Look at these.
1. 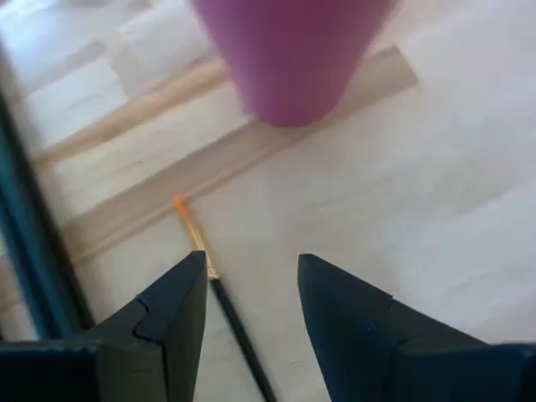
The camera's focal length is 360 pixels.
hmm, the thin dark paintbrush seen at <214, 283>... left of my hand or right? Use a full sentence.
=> For alignment with the thin dark paintbrush seen at <214, 283>, the direction of travel is left.
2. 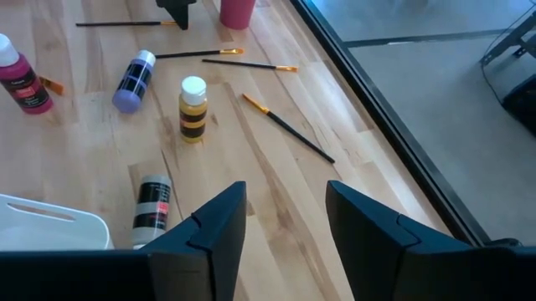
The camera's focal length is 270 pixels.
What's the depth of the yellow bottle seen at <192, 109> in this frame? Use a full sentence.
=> Measured from the camera, the yellow bottle seen at <192, 109> is 320 mm away.
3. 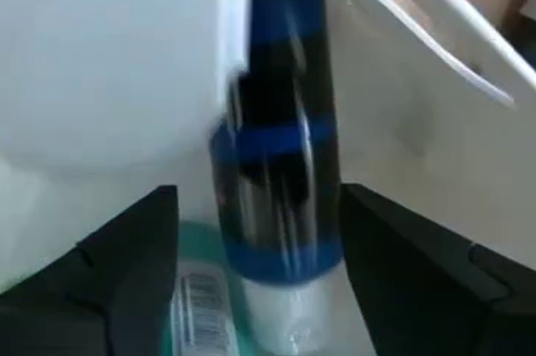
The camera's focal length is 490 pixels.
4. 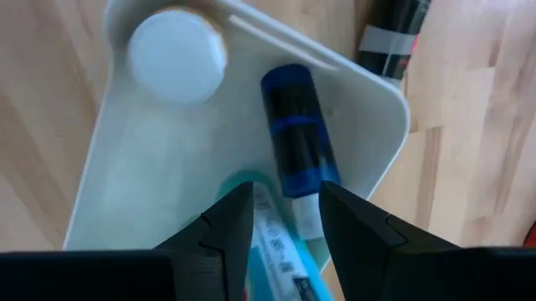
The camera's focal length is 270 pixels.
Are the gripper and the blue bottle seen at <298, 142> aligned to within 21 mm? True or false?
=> true
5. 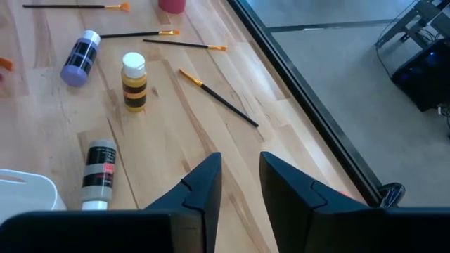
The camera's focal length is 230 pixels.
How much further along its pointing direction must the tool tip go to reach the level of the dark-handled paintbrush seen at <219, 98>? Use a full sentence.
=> Looking down the gripper's axis, the fingertips are behind the dark-handled paintbrush seen at <219, 98> by 318 mm.
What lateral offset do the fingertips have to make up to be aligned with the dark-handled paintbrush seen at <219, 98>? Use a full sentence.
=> I need to move sideways to line up with the dark-handled paintbrush seen at <219, 98>, and the move is 21 mm left.
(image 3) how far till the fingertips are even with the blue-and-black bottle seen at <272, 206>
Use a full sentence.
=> Along where the gripper points, the separation between its tips and the blue-and-black bottle seen at <272, 206> is 7 mm.
